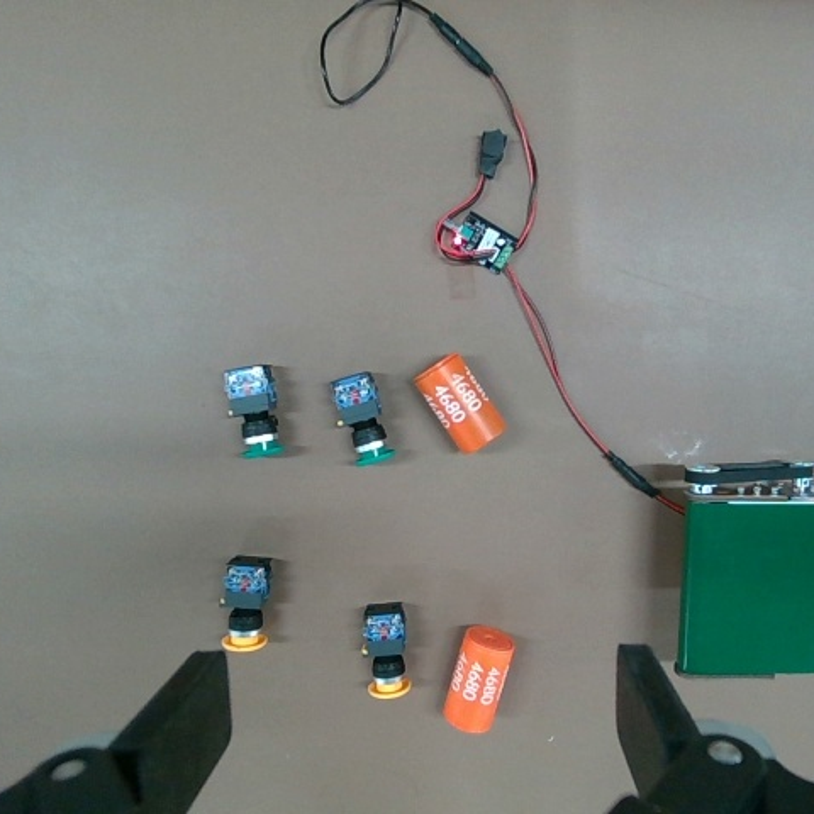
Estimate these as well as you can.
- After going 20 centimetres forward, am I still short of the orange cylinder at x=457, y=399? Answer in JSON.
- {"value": true}
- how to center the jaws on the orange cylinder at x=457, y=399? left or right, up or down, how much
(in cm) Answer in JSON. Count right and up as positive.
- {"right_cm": 0.0, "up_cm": 4.1}
